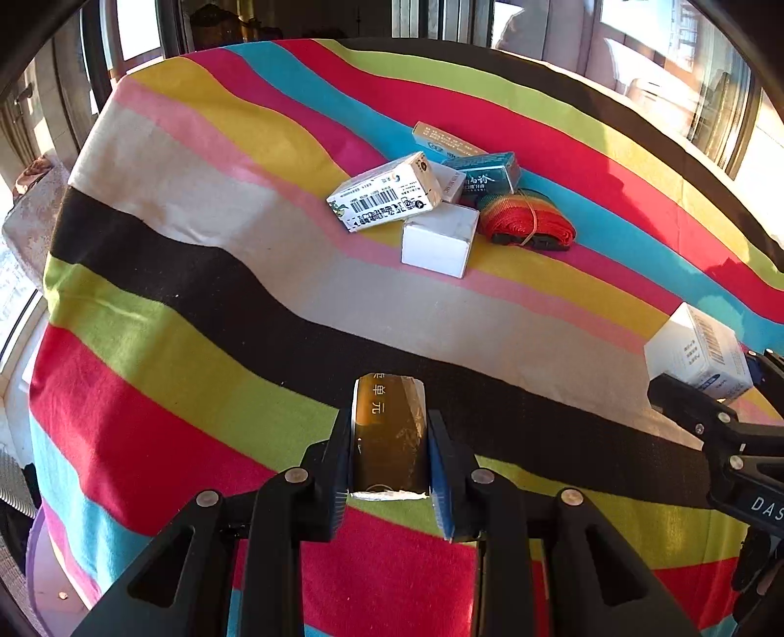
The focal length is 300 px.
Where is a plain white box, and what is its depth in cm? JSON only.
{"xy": [439, 240], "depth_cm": 17.4}
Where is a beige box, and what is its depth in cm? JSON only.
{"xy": [441, 137], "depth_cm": 21.6}
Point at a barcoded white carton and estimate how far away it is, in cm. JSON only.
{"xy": [387, 194], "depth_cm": 16.7}
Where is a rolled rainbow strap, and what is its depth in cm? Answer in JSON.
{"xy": [527, 221], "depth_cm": 19.2}
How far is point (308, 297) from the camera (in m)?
0.176
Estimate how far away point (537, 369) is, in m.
0.155
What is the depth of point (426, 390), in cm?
15.0
